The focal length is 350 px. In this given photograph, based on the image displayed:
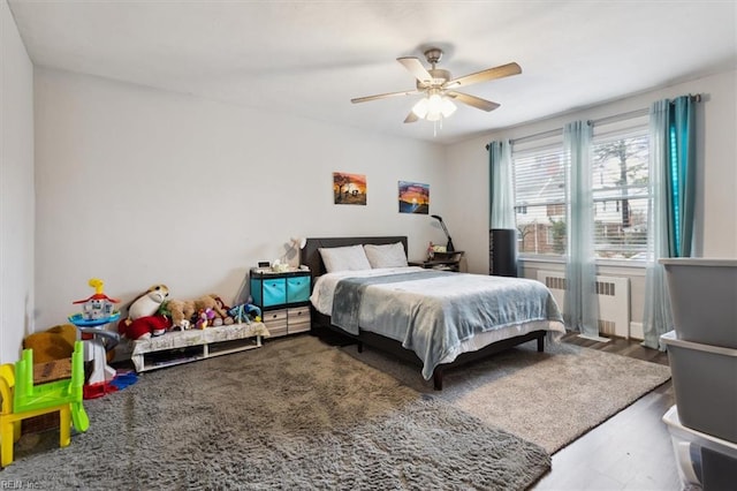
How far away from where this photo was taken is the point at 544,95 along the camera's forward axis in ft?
11.8

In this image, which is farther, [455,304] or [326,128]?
[326,128]

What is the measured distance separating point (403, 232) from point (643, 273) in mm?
2869

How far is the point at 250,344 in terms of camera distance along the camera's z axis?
3562 mm

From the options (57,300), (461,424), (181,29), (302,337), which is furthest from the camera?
(302,337)

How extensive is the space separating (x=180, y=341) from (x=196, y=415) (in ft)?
3.38

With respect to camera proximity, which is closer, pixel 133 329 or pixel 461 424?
pixel 461 424

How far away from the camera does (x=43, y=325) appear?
287 centimetres

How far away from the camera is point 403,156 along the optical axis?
5.19 metres

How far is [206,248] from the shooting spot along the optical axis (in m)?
3.62

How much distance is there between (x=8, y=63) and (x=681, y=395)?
142 inches

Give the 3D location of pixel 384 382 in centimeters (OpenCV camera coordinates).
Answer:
(12, 104, 264)

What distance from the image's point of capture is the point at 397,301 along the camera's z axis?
2.79 metres

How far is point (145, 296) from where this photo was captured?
3.12 m

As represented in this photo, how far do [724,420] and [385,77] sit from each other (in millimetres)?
3106

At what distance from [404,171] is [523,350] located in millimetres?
2983

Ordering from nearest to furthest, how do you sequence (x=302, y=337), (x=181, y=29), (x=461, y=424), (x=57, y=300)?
(x=461, y=424) < (x=181, y=29) < (x=57, y=300) < (x=302, y=337)

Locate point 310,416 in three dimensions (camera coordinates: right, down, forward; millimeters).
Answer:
(-359, 1055, 2145)

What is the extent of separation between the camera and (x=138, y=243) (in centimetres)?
326

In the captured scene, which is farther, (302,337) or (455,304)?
(302,337)

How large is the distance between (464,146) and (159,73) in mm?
4098

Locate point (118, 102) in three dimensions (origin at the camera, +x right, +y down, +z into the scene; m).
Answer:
(-2.28, -1.31, 3.17)

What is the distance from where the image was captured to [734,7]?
2197mm
